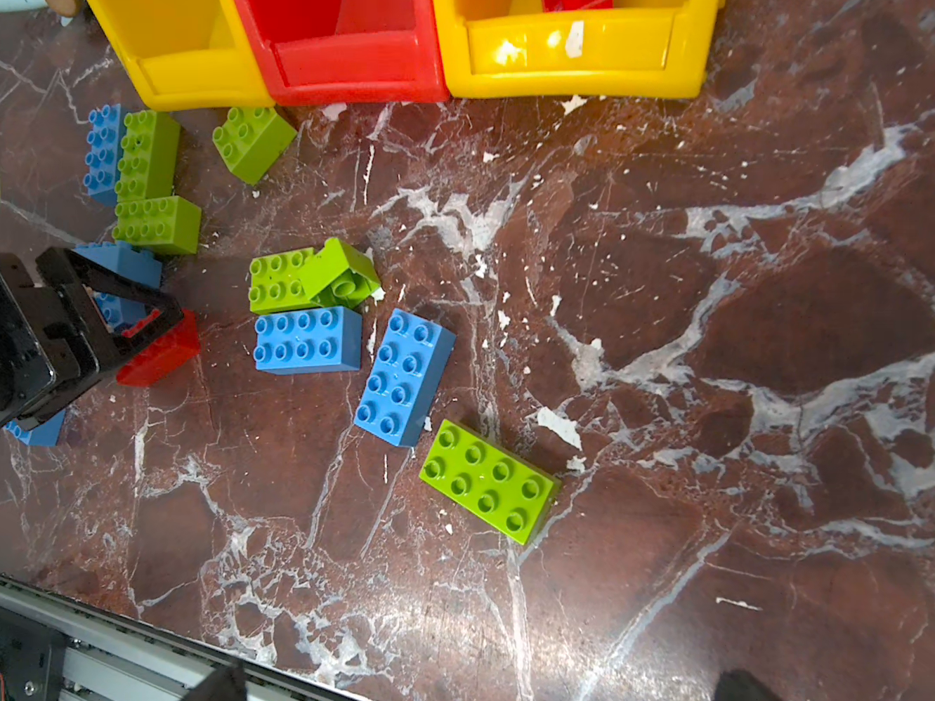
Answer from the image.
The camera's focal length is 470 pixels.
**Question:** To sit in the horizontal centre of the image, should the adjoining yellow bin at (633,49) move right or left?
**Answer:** left

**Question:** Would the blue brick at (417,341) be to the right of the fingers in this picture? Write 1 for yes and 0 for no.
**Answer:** 0

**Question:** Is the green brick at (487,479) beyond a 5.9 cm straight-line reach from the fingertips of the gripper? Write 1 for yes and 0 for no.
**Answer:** 1

